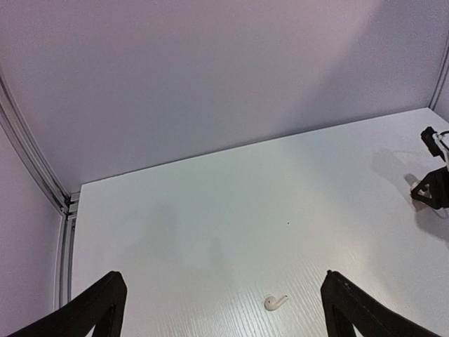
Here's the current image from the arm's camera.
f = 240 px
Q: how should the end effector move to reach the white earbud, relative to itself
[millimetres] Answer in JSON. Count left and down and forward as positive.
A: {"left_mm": -63, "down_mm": 187, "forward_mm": 107}
